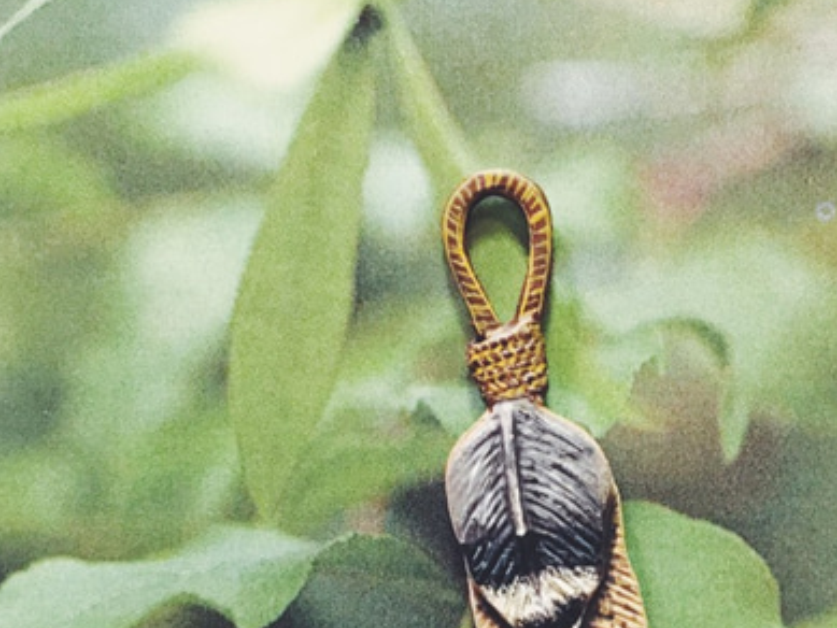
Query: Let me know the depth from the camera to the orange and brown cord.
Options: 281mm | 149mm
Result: 149mm
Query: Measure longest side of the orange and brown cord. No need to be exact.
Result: 18mm
